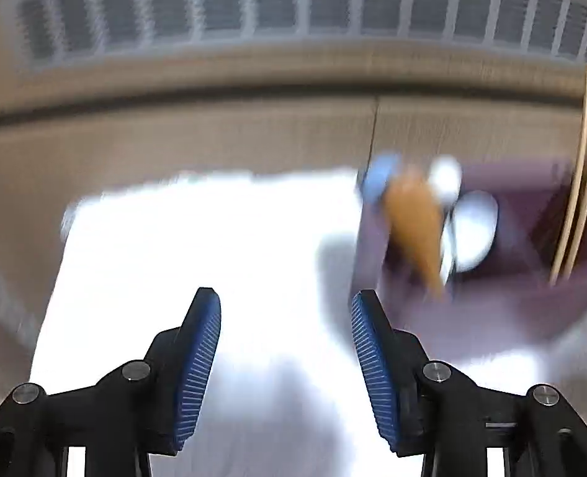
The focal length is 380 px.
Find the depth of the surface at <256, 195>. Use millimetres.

331 mm.

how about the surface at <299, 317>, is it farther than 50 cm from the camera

No.

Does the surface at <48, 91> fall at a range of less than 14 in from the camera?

Yes.

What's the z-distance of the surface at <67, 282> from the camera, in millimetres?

About 276 mm from the camera.

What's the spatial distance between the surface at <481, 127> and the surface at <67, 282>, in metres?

0.375 m

